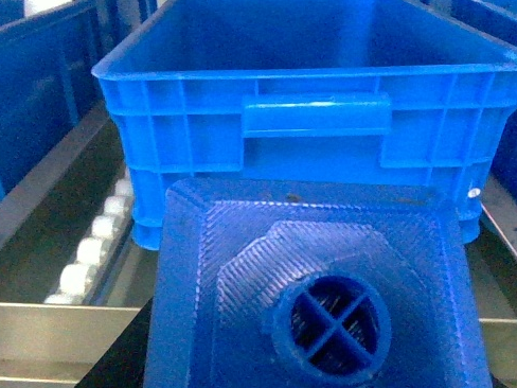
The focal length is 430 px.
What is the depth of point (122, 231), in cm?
43.4
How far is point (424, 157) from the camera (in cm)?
32.7
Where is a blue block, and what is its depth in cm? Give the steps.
Position in the image: (315, 307)
Edge pixels: (154, 304), (474, 304)
Size in the image = 474 − 154 = 320 px
Actual size ≈ 4.8 cm
Distance from the camera = focal length × actual size ÷ size in the image = 430 × 4.8 ÷ 320 = 6.5 cm
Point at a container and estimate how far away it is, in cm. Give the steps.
Position in the image: (350, 85)
Edge pixels: (116, 121), (512, 111)
Size in the image = √((512 − 116)² + (121 − 111)²) = 396 px
Actual size ≈ 29.3 cm
Distance from the camera = focal length × actual size ÷ size in the image = 430 × 29.3 ÷ 396 = 31.8 cm
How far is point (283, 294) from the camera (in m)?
0.061
